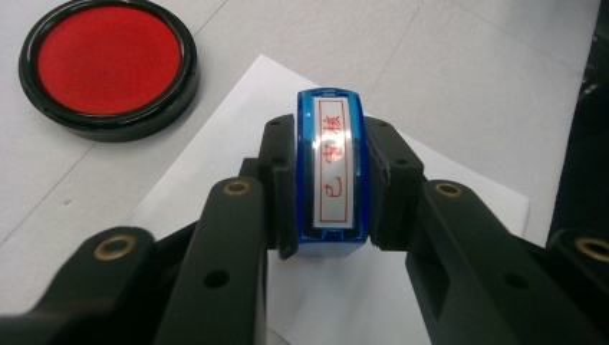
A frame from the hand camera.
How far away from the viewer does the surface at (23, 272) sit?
About 0.111 m
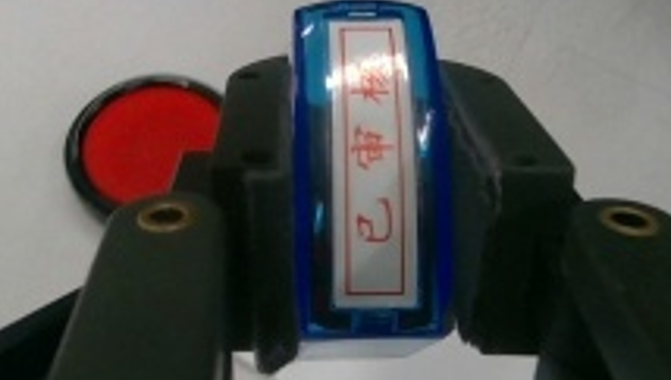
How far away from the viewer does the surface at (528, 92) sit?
About 0.306 m
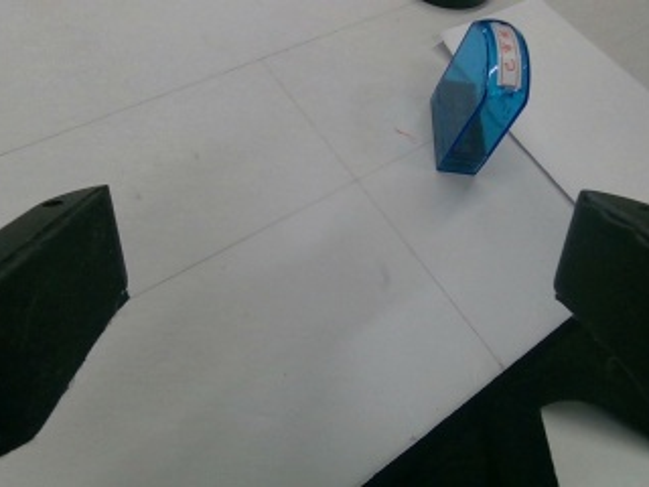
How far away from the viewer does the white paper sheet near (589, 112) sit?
About 0.261 m
